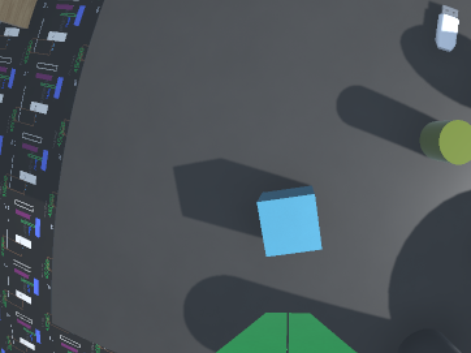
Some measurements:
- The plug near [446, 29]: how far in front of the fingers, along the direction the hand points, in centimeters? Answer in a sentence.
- To be level with the plug near [446, 29], the gripper must still advance 16.5 centimeters.
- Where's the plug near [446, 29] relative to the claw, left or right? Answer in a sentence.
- To line up with the plug near [446, 29], the gripper must shift right.
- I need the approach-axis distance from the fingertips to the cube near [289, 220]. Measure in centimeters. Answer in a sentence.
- Along where the gripper points, the separation between its tips and the cube near [289, 220] is 13.2 centimeters.
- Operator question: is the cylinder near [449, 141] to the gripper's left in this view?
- no
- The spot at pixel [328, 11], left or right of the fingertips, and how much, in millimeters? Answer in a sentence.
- The TCP must translate sideways to align with the spot at pixel [328, 11], by 31 millimeters to the right.
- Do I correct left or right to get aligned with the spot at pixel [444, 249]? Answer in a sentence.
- To center on the spot at pixel [444, 249], the arm must translate right.
